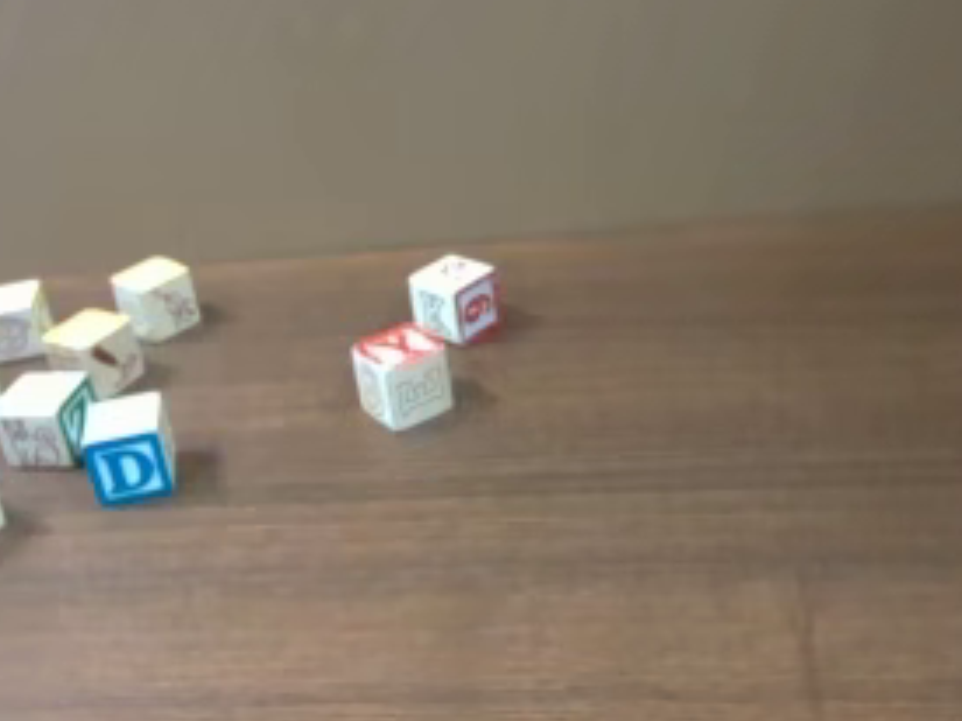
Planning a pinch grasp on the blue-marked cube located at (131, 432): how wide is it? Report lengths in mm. 34 millimeters
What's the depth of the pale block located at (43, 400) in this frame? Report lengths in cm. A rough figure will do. 46 centimeters
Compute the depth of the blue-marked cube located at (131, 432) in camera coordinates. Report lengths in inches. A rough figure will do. 17 inches
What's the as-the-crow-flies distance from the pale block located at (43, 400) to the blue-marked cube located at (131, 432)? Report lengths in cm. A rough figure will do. 5 centimeters
